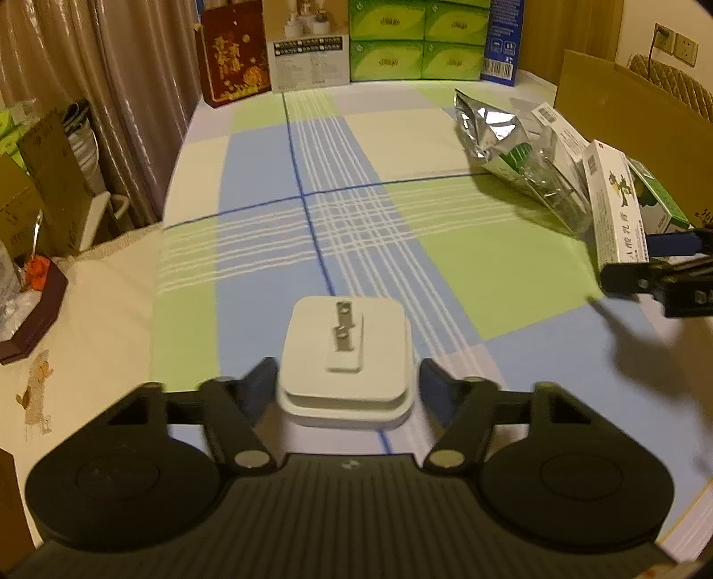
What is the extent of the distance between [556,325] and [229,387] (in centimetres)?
18.9

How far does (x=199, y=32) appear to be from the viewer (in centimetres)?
34.3

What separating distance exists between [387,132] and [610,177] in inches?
9.74

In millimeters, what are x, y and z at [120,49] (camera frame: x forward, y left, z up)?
(833, 918, 936)

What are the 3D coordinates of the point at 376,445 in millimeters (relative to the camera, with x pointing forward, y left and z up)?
(141, -12, -75)

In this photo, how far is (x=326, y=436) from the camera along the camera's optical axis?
0.473 feet

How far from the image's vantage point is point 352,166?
0.995ft

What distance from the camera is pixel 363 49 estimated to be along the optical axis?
44.6 cm

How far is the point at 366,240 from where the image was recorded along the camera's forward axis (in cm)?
23.6

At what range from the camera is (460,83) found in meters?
0.51

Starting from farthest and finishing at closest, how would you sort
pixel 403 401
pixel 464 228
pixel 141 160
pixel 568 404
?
pixel 141 160 → pixel 464 228 → pixel 403 401 → pixel 568 404

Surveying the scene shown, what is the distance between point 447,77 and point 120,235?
123.0 cm

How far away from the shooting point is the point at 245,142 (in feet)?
1.15

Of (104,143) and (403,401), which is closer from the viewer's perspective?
(403,401)

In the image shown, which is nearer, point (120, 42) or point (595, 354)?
point (595, 354)

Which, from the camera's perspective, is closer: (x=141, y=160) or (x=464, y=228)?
(x=464, y=228)

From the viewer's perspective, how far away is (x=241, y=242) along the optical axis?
239 millimetres

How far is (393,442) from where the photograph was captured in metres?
0.14

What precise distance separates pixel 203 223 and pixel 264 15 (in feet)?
1.19

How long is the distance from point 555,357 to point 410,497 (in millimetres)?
160

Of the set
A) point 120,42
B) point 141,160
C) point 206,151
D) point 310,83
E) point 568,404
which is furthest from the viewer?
point 141,160

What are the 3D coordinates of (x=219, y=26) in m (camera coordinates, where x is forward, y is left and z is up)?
(0.342, 0.188, 0.368)

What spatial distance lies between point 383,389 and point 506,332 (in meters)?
0.09
